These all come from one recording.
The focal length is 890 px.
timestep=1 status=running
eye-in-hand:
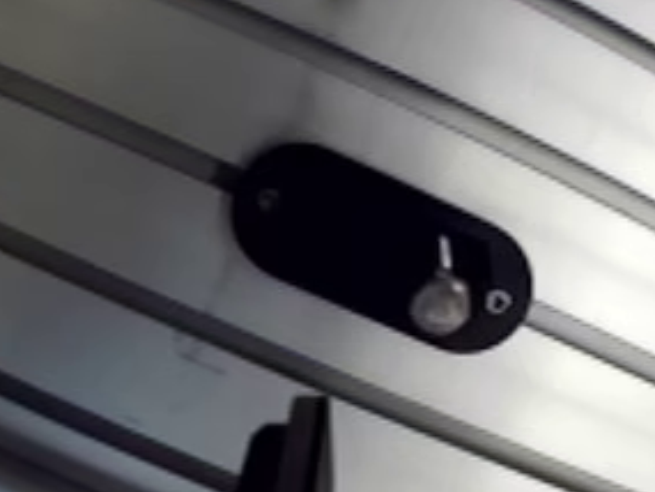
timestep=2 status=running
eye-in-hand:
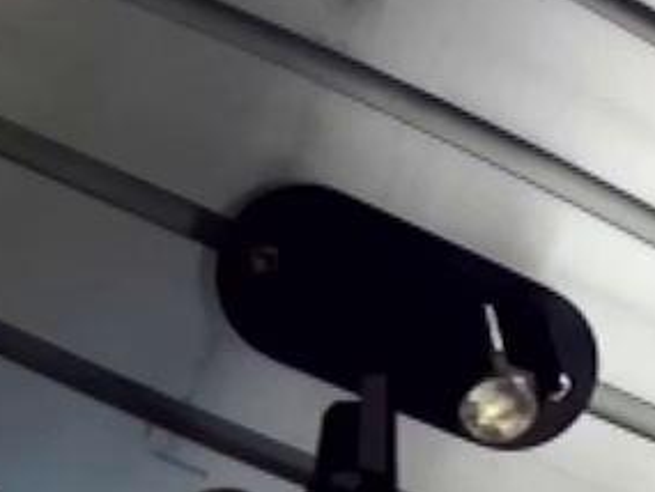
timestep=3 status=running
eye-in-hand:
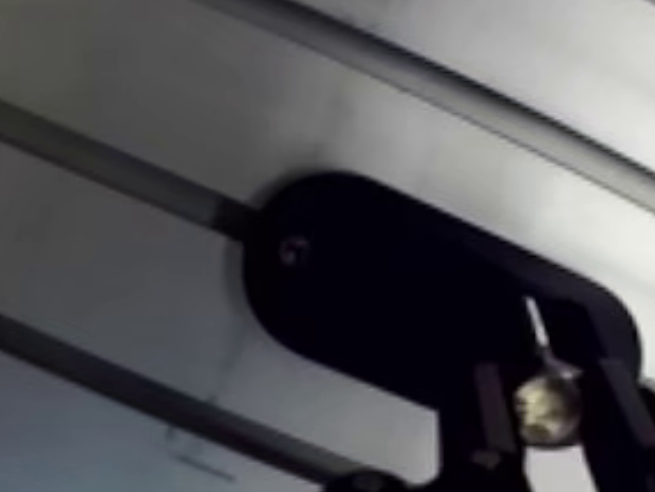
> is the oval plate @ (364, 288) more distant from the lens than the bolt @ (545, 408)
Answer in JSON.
{"estimate": true}
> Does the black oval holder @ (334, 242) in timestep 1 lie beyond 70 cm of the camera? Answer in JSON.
{"estimate": false}
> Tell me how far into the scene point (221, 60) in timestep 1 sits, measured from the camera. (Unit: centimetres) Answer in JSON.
{"estimate_cm": 28.7}
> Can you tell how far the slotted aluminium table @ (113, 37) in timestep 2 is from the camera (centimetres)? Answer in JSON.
{"estimate_cm": 22.0}
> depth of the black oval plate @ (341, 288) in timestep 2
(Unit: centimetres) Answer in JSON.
{"estimate_cm": 21.6}
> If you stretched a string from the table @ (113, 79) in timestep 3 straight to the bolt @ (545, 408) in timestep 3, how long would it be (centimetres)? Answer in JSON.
{"estimate_cm": 12.7}
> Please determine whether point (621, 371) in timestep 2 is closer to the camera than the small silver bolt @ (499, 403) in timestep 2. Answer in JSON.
{"estimate": false}
